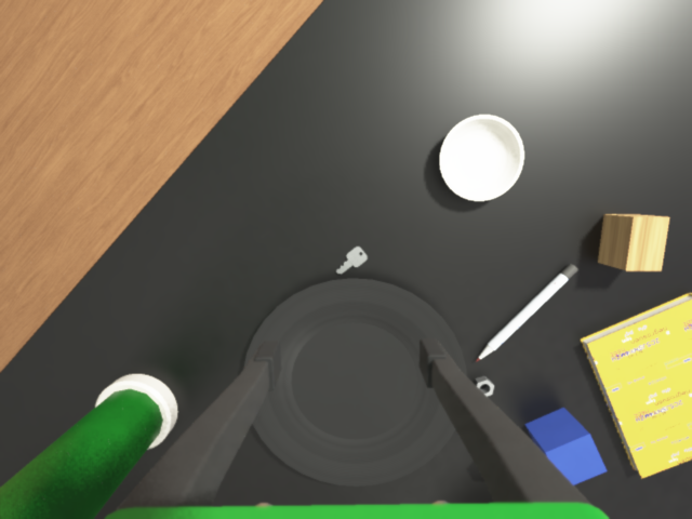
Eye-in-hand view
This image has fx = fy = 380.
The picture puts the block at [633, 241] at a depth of 365 mm.
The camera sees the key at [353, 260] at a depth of 416 mm.
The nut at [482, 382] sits 430 mm from the camera.
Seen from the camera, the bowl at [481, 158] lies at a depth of 393 mm.
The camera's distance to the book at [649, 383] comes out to 422 mm.
